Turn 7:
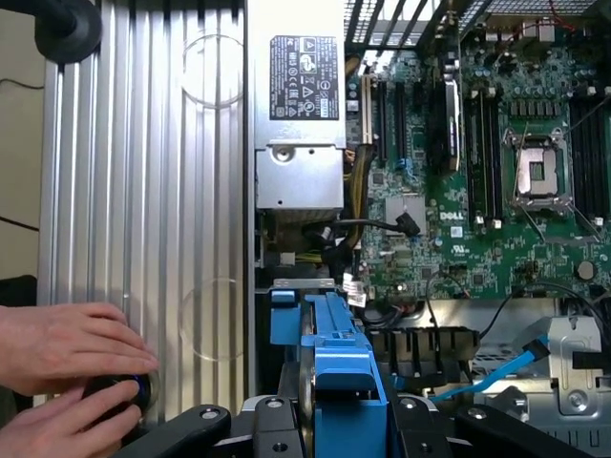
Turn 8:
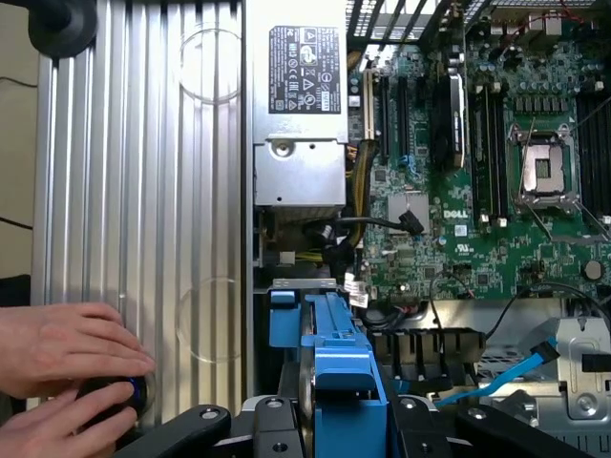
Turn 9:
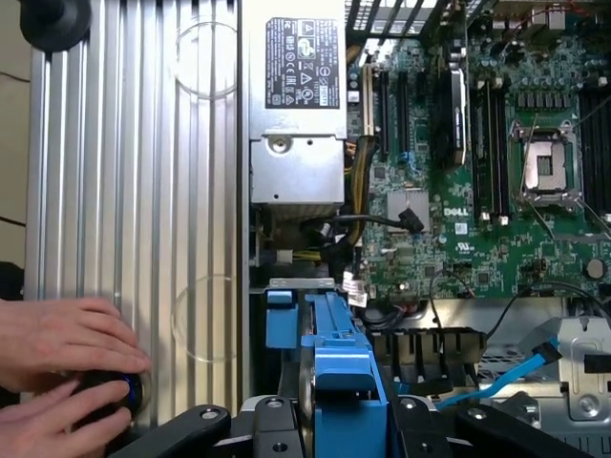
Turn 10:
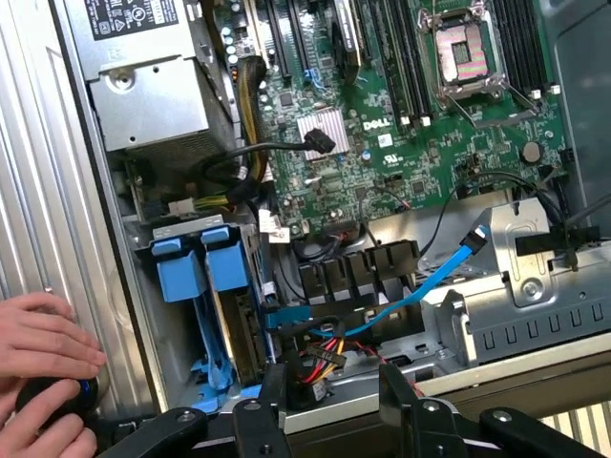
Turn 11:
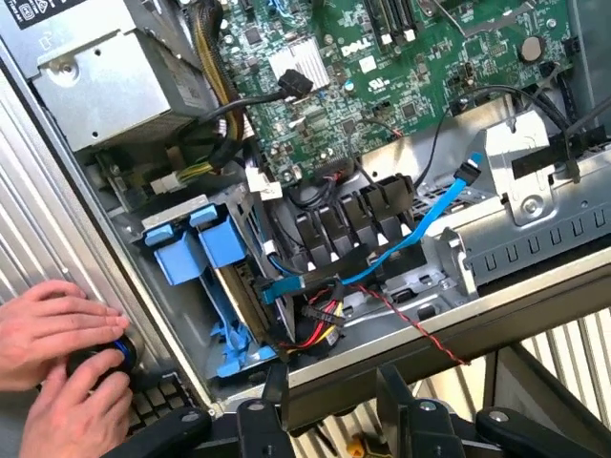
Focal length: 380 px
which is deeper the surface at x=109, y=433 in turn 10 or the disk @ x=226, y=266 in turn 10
the surface at x=109, y=433 in turn 10
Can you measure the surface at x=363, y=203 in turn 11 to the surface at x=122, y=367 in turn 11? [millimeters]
316 millimeters
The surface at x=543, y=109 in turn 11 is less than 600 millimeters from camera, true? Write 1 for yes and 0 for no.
1
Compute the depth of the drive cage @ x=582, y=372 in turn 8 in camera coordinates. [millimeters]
323 millimeters
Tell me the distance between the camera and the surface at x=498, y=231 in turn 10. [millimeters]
303 millimeters
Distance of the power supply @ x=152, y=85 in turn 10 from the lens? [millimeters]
223 millimeters
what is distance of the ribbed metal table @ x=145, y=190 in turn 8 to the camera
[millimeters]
426 millimeters
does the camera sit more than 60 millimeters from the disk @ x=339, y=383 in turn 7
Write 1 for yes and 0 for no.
1
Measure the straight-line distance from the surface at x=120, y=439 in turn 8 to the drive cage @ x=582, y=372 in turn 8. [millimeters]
454 millimeters
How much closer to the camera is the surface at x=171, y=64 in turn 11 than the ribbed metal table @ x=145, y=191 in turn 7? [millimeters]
182 millimeters
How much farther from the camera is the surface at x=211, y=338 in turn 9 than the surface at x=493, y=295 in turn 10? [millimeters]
107 millimeters
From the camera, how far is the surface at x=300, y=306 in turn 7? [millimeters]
272 millimeters
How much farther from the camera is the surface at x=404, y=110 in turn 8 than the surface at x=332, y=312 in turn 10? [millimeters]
194 millimeters
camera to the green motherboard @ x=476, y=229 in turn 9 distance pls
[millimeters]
406 millimeters
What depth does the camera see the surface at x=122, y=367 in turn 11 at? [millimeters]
405 millimeters
